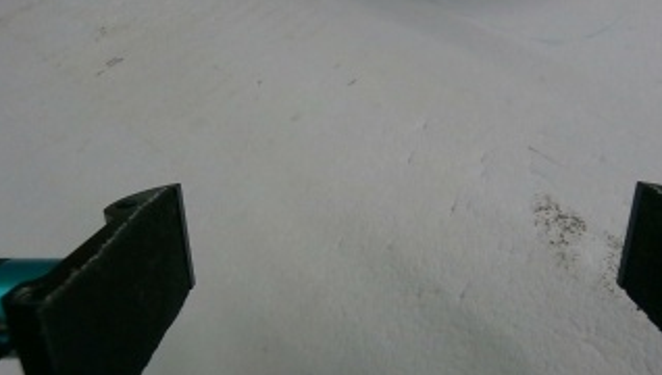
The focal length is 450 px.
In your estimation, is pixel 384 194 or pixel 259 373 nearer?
pixel 259 373

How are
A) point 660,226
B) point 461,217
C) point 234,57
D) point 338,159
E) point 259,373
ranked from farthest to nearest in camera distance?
point 234,57, point 338,159, point 461,217, point 259,373, point 660,226

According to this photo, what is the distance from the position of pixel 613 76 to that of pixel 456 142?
81 mm

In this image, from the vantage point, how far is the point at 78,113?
0.217 meters

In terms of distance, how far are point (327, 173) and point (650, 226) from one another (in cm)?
11.5

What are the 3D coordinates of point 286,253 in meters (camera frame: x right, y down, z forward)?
(-0.015, 0.023, 0.159)

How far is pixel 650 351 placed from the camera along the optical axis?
125mm

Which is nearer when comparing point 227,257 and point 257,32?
point 227,257

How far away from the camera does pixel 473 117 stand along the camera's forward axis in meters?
0.187

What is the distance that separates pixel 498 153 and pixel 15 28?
27.8cm

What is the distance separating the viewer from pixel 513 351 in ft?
0.428

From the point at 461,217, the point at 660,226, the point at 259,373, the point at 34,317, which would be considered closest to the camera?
the point at 34,317

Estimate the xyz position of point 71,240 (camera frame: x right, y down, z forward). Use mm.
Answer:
(-96, 20, 174)

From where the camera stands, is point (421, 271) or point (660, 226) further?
point (421, 271)

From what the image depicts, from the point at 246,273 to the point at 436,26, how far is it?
0.511 feet

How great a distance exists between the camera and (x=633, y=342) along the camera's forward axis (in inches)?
5.01

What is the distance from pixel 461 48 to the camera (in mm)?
215

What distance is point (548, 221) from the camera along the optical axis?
154mm

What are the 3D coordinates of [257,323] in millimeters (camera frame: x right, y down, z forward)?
(-23, 43, 145)

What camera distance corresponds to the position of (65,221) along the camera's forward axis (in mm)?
180

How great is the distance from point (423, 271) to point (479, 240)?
0.075 ft

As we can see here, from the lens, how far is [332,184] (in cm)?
17.5

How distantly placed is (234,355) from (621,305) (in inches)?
4.72
